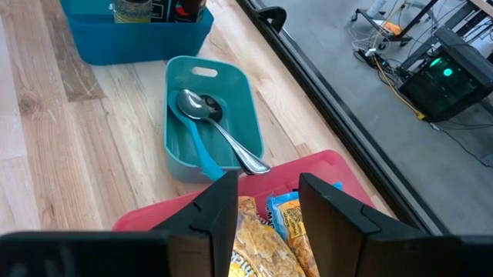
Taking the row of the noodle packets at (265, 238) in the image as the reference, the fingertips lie above it.
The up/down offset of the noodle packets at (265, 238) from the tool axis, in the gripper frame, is 11.3 centimetres down.
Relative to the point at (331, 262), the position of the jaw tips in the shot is higher.
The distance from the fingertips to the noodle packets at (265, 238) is 14.4 centimetres.
